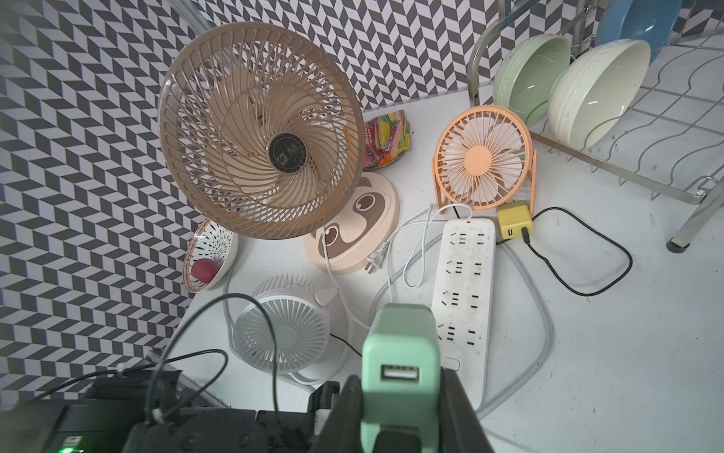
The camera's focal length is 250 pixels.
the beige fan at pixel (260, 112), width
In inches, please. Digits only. 9.6
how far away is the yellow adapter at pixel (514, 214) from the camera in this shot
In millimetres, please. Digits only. 346
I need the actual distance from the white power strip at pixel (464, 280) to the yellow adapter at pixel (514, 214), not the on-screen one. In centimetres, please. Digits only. 10.8
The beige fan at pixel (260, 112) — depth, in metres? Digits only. 0.318
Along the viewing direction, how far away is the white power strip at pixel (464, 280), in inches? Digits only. 13.6
